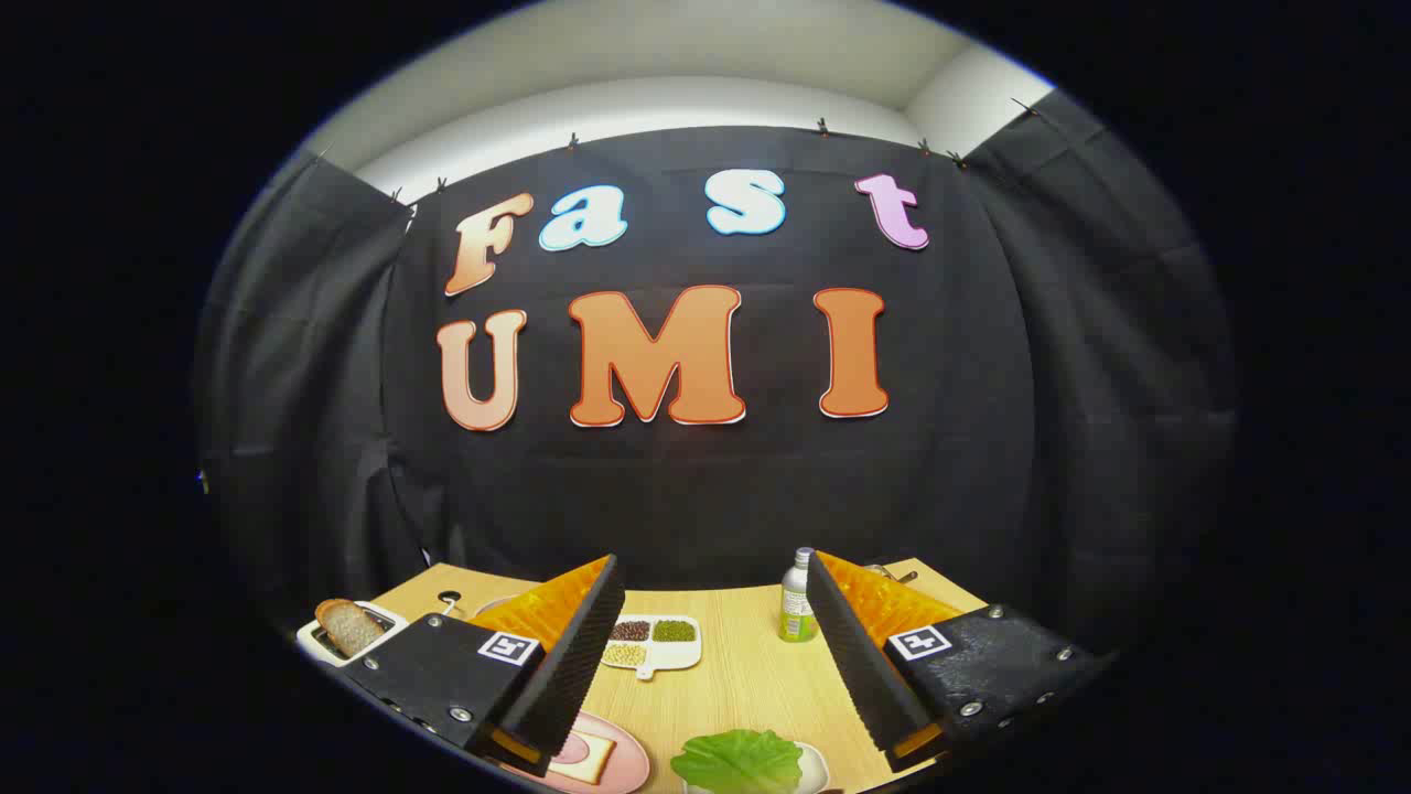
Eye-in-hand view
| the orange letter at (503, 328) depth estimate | 71 centimetres |
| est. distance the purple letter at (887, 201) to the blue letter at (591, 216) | 71 centimetres |
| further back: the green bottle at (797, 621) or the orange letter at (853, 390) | The orange letter |
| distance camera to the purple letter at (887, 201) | 65 centimetres |
